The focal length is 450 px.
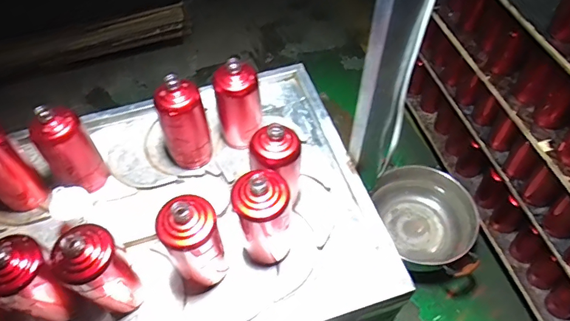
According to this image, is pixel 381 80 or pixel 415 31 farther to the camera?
pixel 381 80

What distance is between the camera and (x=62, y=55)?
6.853ft

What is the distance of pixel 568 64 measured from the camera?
3.218ft

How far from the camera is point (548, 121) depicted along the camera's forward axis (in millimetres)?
1108

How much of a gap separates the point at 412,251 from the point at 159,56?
153.6 cm

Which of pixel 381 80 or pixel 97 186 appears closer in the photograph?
pixel 381 80

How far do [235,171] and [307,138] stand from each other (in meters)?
0.160

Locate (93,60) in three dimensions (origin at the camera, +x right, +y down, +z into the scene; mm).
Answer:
(-924, -482, 2150)

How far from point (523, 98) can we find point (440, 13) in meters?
0.389

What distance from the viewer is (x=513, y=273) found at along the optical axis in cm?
135.4

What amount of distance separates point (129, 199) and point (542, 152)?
94.3cm

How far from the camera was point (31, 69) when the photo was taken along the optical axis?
6.861ft

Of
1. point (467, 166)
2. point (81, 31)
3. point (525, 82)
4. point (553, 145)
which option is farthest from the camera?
point (81, 31)

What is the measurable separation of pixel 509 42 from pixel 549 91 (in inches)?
6.38

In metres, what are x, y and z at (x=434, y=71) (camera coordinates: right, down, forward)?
(0.537, -0.320, 1.605)

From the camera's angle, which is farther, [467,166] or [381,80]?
[467,166]

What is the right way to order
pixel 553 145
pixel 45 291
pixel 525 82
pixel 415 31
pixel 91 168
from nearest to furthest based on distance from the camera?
pixel 415 31 → pixel 45 291 → pixel 91 168 → pixel 553 145 → pixel 525 82

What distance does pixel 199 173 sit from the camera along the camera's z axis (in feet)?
2.799

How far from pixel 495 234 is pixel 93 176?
1173 millimetres

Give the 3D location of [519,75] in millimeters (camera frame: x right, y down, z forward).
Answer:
(639, -231, 1218)

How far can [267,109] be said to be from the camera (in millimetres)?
971

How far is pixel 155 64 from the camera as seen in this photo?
7.353 feet

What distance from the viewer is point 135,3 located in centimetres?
222.3
